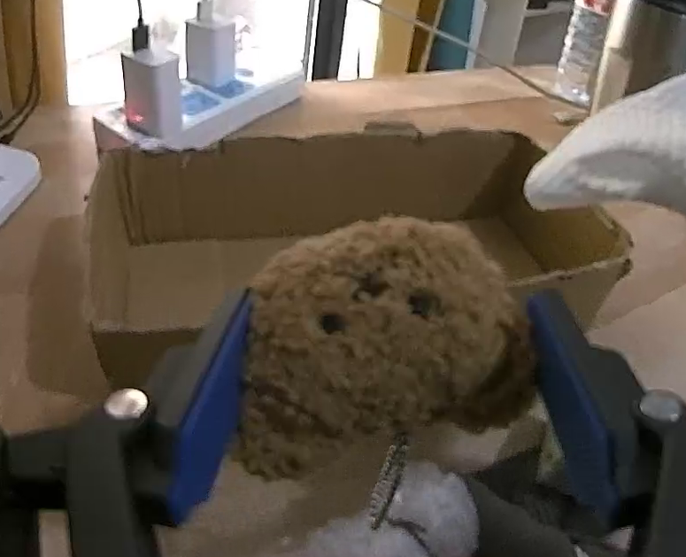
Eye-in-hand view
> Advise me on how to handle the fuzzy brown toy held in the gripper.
Grip it gently around its soft body so it doesn't get squashed or slip out.
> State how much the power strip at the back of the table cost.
Can't tell from the photo
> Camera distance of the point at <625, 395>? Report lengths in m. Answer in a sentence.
The distance between the lens and the point at <625, 395> is 0.081 metres.
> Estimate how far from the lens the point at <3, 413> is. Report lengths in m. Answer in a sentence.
Seen from the camera, the point at <3, 413> lies at a depth of 0.224 metres.
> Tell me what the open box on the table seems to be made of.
Brown corrugated cardboard
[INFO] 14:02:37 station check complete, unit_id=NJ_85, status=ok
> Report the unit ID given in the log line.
NJ_85
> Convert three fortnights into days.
42 days
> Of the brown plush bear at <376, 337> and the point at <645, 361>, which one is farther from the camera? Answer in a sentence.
As for the point at <645, 361> and the brown plush bear at <376, 337>, the farther away is the point at <645, 361>.
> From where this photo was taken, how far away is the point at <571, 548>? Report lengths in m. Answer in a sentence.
The photo places the point at <571, 548> at a depth of 0.177 metres.
